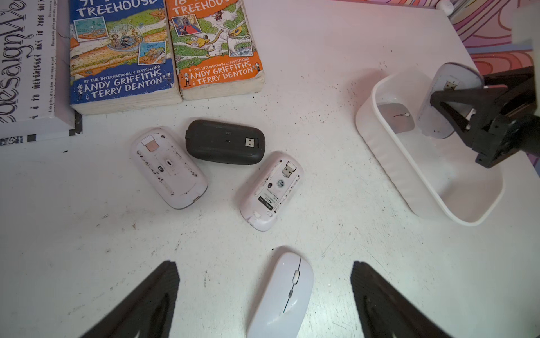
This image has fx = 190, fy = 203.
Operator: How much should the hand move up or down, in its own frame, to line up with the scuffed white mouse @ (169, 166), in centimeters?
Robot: Down: 2 cm
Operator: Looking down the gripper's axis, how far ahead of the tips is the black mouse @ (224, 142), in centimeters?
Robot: 19 cm
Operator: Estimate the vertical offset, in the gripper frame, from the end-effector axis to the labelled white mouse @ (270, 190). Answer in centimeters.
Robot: Down: 6 cm
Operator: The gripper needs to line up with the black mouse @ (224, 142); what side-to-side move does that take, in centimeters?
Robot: Left: 6 cm
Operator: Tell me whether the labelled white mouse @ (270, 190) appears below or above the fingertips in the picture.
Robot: Above
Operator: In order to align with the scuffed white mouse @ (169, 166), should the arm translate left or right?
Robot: Left
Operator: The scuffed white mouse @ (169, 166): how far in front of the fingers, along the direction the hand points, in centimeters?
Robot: 15 cm
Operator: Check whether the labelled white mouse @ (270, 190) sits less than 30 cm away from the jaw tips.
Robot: Yes
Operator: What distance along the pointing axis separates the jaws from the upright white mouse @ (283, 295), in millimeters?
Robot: 74 mm
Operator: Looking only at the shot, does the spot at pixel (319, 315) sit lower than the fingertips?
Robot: Yes
